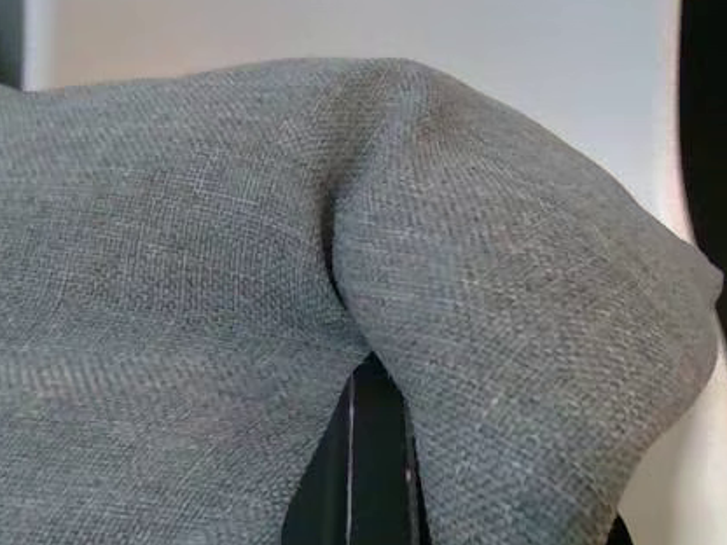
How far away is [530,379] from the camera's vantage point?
2.84 inches

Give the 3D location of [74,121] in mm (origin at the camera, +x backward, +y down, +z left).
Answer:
(-119, -25, 49)

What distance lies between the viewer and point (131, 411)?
0.335ft

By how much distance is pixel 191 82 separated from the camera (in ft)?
0.40

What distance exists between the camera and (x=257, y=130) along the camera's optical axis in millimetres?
113

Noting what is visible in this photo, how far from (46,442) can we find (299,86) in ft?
0.22

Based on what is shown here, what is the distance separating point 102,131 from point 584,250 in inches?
3.11

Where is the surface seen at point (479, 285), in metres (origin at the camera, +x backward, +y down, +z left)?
(-0.082, 0.002, -0.014)

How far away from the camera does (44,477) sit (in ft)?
0.32

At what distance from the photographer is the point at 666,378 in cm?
7.8

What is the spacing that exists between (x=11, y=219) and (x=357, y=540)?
0.254ft

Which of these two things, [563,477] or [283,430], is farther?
[283,430]

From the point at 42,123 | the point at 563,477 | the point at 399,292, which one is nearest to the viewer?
the point at 563,477

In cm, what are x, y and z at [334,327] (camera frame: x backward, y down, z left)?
(-10.9, 0.8, 0.5)

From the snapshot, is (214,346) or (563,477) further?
(214,346)

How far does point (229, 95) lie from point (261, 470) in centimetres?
6.1

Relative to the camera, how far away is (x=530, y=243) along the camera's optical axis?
0.283 feet

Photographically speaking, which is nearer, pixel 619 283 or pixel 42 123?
pixel 619 283

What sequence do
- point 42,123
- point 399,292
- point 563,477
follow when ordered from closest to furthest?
1. point 563,477
2. point 399,292
3. point 42,123

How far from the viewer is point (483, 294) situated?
8.1cm

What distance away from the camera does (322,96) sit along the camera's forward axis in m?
0.11

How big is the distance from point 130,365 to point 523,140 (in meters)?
0.07

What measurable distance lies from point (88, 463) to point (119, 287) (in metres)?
0.03
